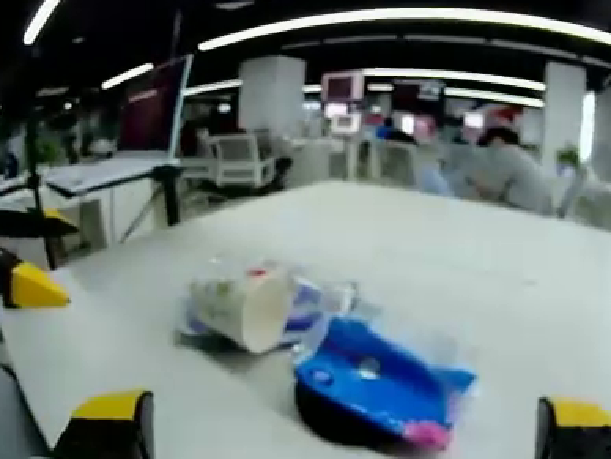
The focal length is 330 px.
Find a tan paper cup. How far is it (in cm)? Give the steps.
Position in the image: (246, 309)
Edge pixels: (241, 276), (241, 346)
Apparent size = 346 − 276 = 70 px
True size ≈ 6.5 cm
Depth = focal length × true size / apparent size = 330 × 6.5 / 70 = 30.6 cm
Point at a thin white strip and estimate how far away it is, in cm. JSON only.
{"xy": [399, 13], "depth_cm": 348.4}
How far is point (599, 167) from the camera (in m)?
4.115
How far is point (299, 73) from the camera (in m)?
5.111
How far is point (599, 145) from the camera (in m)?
4.167
